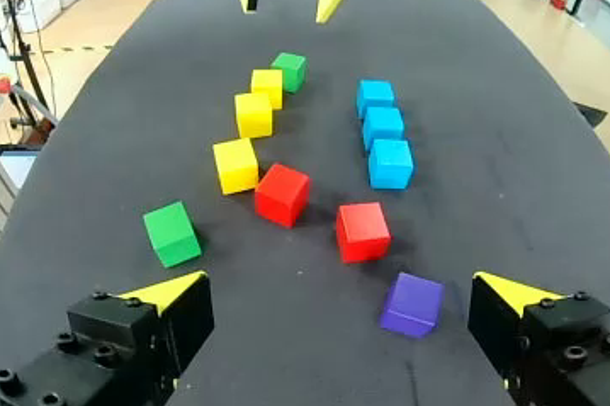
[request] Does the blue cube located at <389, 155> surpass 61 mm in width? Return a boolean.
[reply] false
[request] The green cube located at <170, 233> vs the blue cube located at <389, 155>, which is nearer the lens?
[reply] green cube
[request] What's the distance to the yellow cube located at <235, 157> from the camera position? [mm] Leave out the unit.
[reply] 265
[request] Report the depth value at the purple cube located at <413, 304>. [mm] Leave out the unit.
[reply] 200
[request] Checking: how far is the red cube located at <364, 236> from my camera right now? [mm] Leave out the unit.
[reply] 232
